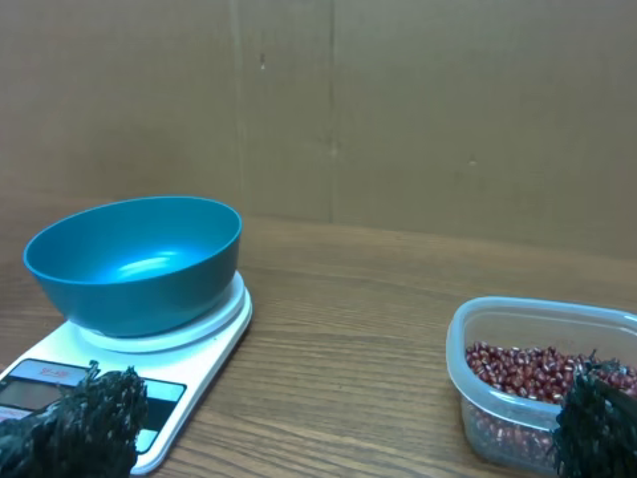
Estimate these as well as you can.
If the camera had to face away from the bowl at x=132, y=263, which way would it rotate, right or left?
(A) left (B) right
(B) right
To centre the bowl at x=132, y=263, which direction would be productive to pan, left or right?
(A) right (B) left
(B) left
